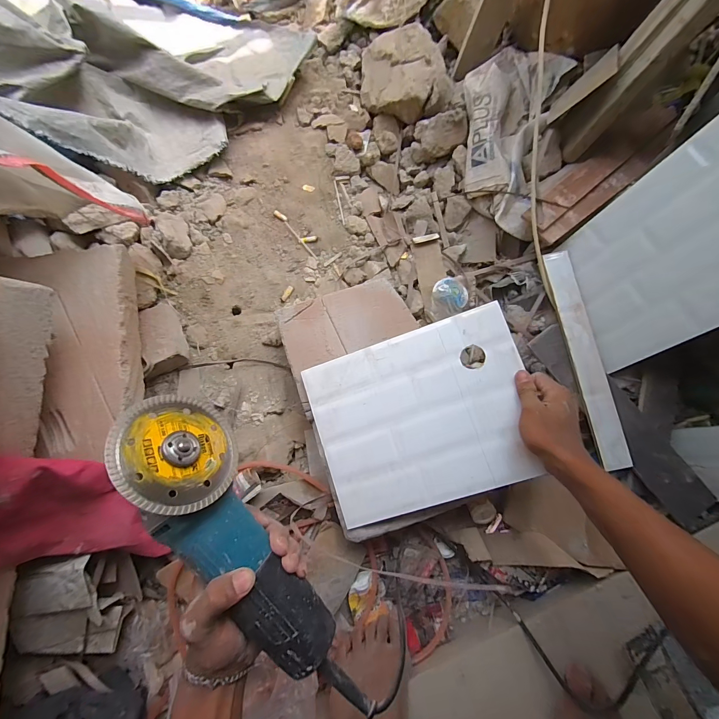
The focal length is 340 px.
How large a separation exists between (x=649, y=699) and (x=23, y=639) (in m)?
0.883

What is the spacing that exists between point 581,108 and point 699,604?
2.383 ft

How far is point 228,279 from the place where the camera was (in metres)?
0.664

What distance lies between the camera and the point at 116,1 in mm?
887

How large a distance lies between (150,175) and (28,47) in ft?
0.687

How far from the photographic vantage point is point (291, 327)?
22.55 inches

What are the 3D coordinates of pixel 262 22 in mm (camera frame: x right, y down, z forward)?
(-240, -835, 861)

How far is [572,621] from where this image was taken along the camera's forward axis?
50.9 cm

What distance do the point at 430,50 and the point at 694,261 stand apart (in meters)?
0.610

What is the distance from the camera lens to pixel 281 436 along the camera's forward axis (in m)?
0.610

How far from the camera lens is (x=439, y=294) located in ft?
2.191

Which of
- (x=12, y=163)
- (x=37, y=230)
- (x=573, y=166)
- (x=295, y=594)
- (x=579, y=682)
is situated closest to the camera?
(x=295, y=594)

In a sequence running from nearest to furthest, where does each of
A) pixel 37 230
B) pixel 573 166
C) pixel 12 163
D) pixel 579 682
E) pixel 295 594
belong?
pixel 295 594, pixel 12 163, pixel 579 682, pixel 37 230, pixel 573 166

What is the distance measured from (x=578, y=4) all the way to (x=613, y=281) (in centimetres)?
45.8

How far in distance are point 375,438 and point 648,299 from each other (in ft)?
1.615

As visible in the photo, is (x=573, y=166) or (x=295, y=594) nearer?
(x=295, y=594)

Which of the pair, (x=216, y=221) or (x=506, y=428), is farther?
(x=216, y=221)

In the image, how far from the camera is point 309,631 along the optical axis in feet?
0.968

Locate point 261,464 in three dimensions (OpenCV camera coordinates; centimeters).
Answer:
(-16.6, 18.0, 57.3)

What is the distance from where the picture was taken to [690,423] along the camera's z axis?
64.7 centimetres

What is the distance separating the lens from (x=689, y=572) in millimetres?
300

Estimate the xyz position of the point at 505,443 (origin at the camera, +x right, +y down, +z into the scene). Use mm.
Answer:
(206, 120, 473)

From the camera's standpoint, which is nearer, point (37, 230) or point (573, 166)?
point (37, 230)
